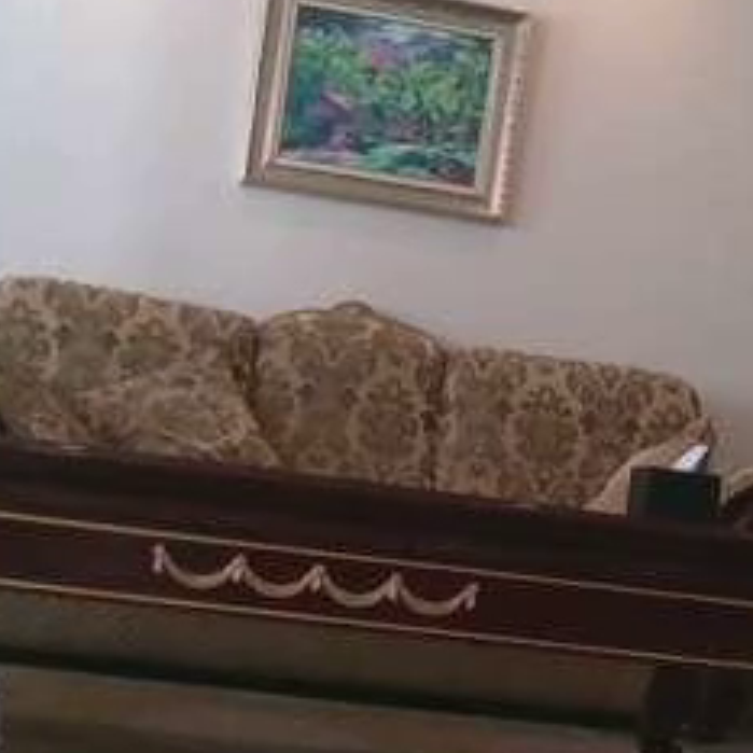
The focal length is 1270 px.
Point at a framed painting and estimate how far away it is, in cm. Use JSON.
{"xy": [392, 88], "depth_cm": 380.3}
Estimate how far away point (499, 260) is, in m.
3.872
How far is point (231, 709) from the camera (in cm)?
267.0
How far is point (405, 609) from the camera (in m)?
1.785
